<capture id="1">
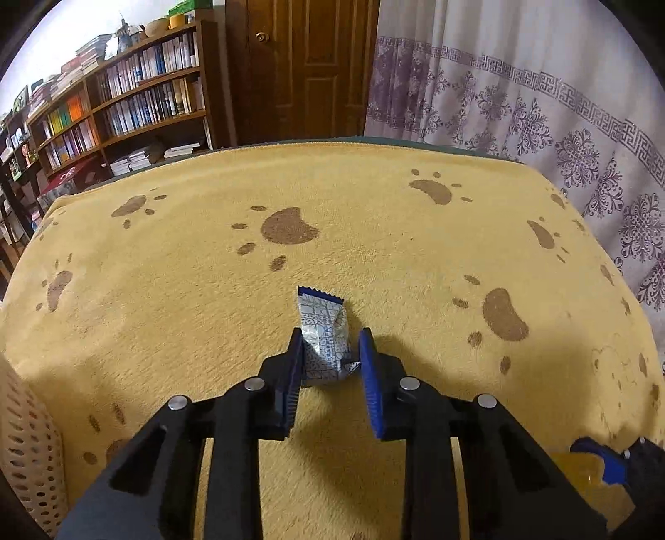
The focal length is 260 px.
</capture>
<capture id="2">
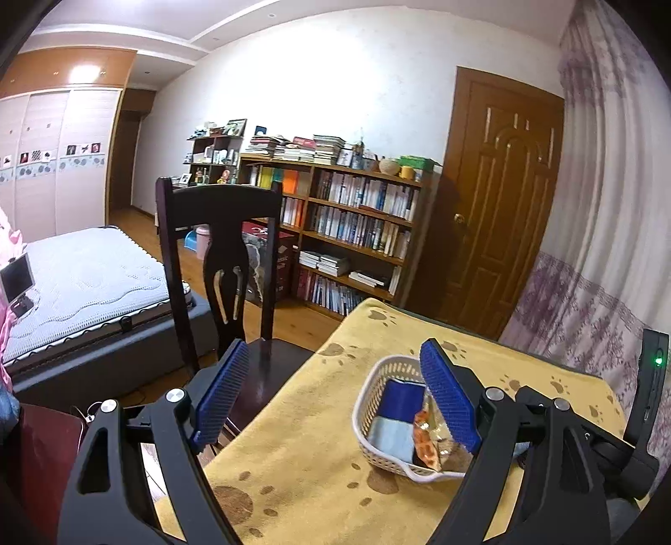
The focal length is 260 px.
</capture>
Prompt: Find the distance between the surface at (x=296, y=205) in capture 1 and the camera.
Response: ~7.8 in

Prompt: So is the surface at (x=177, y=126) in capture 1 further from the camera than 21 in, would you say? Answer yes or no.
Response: yes

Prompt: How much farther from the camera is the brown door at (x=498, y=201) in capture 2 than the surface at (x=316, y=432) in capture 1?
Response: 51.8 in

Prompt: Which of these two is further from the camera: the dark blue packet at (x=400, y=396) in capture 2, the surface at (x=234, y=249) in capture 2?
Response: the surface at (x=234, y=249) in capture 2

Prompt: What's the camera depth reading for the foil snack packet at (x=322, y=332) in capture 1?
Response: ~4.7 in

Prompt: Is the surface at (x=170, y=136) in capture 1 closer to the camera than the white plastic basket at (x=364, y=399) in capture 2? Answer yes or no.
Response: no

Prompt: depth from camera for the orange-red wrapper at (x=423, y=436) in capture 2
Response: ~7.8 in

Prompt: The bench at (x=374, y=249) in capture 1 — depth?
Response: ~6.8 in

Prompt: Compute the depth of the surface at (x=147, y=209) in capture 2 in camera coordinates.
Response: ~148.1 in

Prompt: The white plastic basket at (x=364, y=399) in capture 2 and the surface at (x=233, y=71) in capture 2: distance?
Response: ~138.4 in

